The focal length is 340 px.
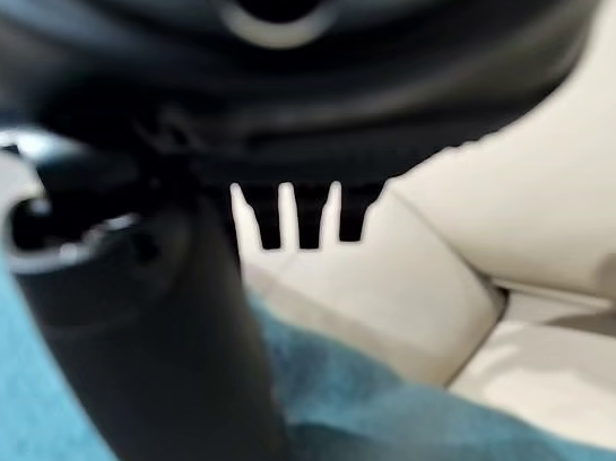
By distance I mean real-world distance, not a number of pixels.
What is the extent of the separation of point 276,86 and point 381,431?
0.381 ft

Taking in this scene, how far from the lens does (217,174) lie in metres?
0.063

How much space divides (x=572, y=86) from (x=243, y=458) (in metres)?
0.183

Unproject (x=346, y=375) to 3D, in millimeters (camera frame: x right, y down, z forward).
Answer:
(17, 66, 151)

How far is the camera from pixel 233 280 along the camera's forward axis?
0.072 metres

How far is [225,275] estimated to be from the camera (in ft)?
0.226

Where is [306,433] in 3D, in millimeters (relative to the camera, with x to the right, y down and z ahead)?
(0, 68, 111)

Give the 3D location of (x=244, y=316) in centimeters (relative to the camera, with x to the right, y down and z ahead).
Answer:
(-1.4, 2.0, 7.7)

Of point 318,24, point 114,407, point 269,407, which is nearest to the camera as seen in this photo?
point 318,24

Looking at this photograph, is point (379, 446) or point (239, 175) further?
point (379, 446)

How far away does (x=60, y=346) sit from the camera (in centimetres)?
5.6

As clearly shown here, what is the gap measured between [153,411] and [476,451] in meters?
0.105

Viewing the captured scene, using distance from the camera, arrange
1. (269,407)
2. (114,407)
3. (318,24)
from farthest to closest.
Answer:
(269,407)
(114,407)
(318,24)

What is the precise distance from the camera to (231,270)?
7.2cm

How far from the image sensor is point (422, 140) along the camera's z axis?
0.195 feet

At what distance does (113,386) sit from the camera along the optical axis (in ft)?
0.200

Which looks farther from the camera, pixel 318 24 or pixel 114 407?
pixel 114 407

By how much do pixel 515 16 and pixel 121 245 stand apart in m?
0.063

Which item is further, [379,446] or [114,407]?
[379,446]

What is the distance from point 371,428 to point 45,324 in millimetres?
105

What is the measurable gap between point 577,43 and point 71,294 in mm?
96

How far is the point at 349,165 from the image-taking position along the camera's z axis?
0.211 feet

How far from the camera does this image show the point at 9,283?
0.168 meters
